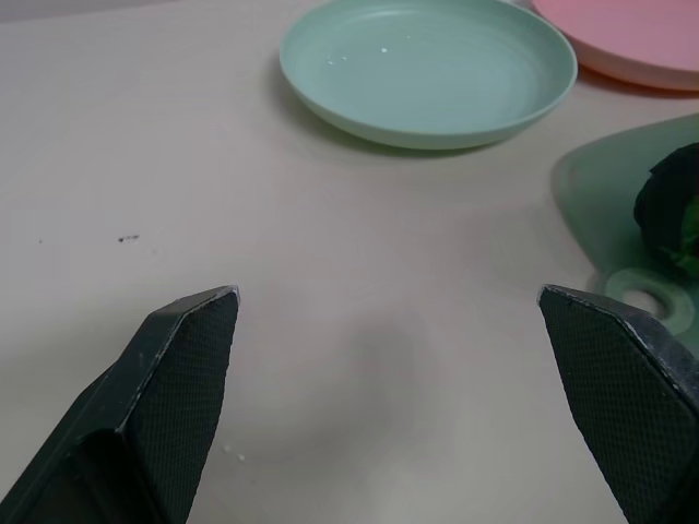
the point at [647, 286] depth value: 18.4 cm
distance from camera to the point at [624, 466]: 7.1 cm
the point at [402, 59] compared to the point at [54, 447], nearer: The point at [54, 447]
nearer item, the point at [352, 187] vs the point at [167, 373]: The point at [167, 373]
